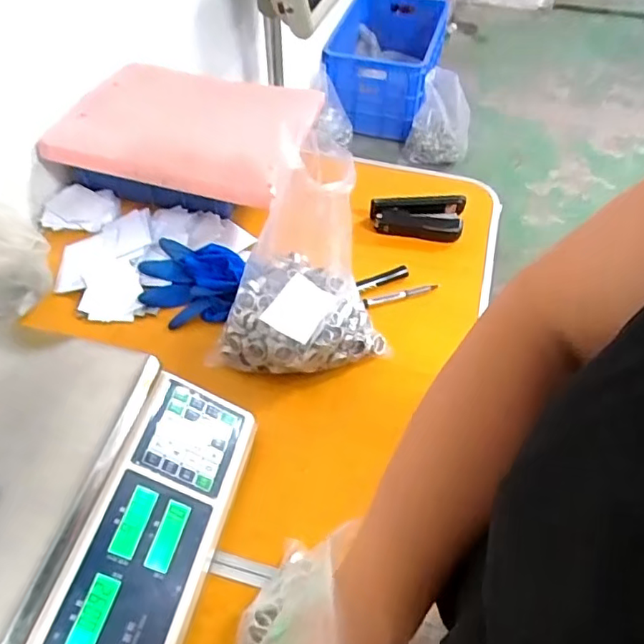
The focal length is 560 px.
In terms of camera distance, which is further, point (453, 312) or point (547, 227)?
point (547, 227)

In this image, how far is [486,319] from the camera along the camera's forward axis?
299 mm

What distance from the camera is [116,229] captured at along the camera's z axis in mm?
720

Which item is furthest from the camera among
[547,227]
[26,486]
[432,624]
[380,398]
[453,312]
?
[547,227]

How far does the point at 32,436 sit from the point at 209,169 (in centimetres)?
35.8

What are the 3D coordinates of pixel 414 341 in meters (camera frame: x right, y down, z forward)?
(0.108, 0.023, 0.660)

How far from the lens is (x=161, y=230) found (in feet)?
2.39

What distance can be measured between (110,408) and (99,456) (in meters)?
0.04

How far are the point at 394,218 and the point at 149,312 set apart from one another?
0.33 meters

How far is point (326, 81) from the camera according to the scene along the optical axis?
1671 mm

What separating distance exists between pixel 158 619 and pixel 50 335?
0.874 feet

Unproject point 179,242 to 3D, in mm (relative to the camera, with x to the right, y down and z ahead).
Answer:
(-179, -99, 710)

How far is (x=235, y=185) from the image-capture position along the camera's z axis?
66.6cm

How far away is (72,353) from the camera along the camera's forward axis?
20.20 inches

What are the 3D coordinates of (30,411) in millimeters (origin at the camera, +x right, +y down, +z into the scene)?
(-248, 76, 479)

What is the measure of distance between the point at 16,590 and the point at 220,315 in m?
0.35

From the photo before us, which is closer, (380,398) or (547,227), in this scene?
(380,398)

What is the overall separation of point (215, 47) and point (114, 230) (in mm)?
613

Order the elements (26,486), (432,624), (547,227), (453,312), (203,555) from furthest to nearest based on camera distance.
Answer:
1. (547,227)
2. (453,312)
3. (203,555)
4. (26,486)
5. (432,624)

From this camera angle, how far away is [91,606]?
1.411 feet

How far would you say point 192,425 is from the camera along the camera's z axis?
52.7 centimetres

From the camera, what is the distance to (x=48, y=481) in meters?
0.45
